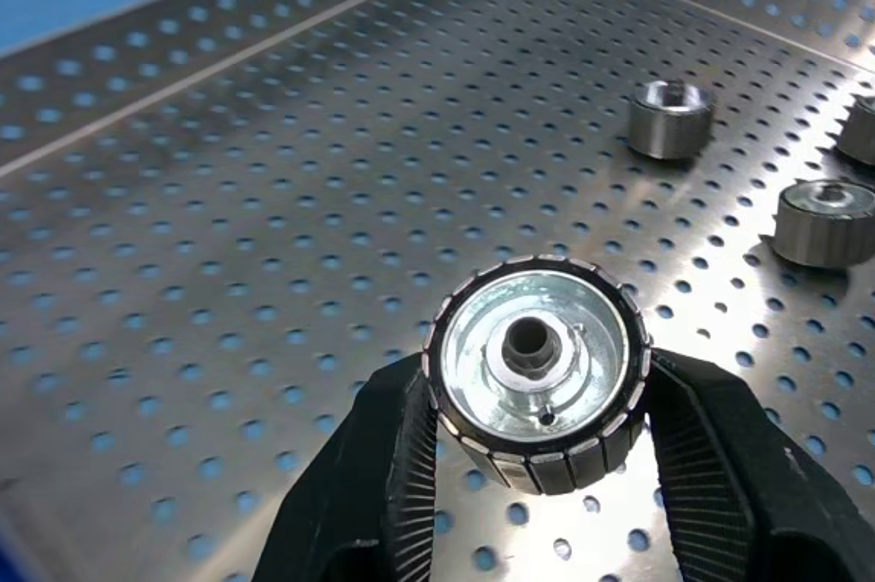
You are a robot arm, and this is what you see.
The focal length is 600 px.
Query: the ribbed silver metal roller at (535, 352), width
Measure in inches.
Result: 1.4 in
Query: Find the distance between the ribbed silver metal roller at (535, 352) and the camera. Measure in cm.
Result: 9.5 cm
